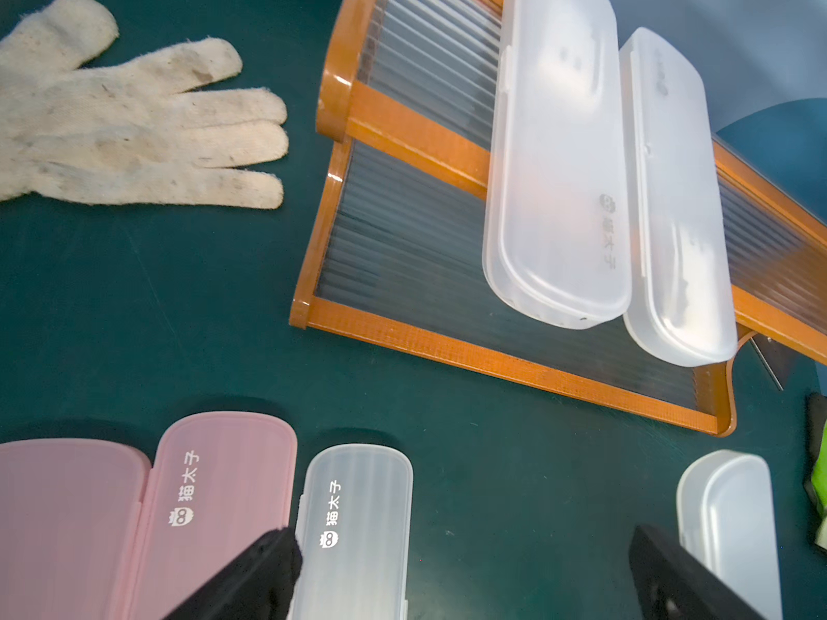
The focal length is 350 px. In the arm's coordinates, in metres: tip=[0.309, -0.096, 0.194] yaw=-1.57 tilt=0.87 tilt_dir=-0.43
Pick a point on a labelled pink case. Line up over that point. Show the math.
Labelled pink case: pixel (60, 492)
Going straight down, the gripper lands at: (358, 485)
Gap right in the image ≈ -0.153 m
Gap up in the image ≈ 0.003 m
Image right, in the arm's axes = (cos(yaw), sin(yaw)) = (cos(-1.57), sin(-1.57)) = (0.001, -1.000)
Image up, in the arm's axes = (-sin(yaw), cos(yaw)) = (1.000, 0.001)
Move = gap right × image right + gap up × image up = -0.153 × (0.001, -1.000) + 0.003 × (1.000, 0.001) = (0.003, 0.153) m
Target = tip + move = (0.309, -0.096) + (0.003, 0.153) = (0.312, 0.057) m
Length of the move = √(0.003² + 0.153²) = 0.153 m
Already lined up (within 0.02 m)? 0.153 ≥ 0.02, so no
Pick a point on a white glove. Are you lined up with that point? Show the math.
White glove: pixel (94, 136)
Going straight down, the gripper lands at: (358, 485)
Gap right in the image ≈ -0.179 m
Gap up in the image ≈ 0.201 m
Image right, in the arm's axes = (cos(yaw), sin(yaw)) = (cos(-1.57), sin(-1.57)) = (0.001, -1.000)
Image up, in the arm's axes = (-sin(yaw), cos(yaw)) = (1.000, 0.001)
Move = gap right × image right + gap up × image up = -0.179 × (0.001, -1.000) + 0.201 × (1.000, 0.001) = (0.201, 0.179) m
Target = tip + move = (0.309, -0.096) + (0.201, 0.179) = (0.510, 0.083) m
Length of the move = √(0.201² + 0.179²) = 0.269 m
Lined up (within 0.02 m)? 0.269 ≥ 0.02, so no
